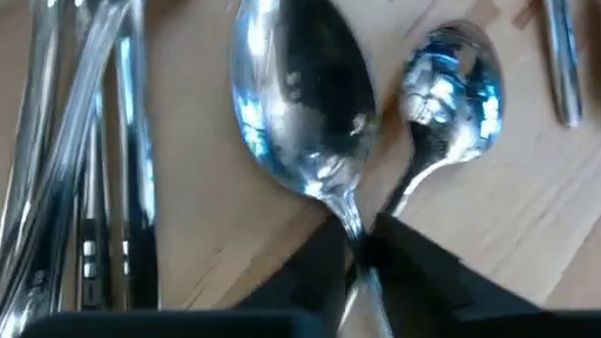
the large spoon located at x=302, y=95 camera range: 10.7 cm.
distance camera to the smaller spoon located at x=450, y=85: 11.4 cm.
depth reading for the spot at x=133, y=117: 10.5 cm.
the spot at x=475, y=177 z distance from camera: 12.0 cm.
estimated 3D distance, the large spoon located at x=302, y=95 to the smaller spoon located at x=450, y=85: 4.6 cm.
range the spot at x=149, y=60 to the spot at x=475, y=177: 10.5 cm.
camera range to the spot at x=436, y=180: 11.8 cm.
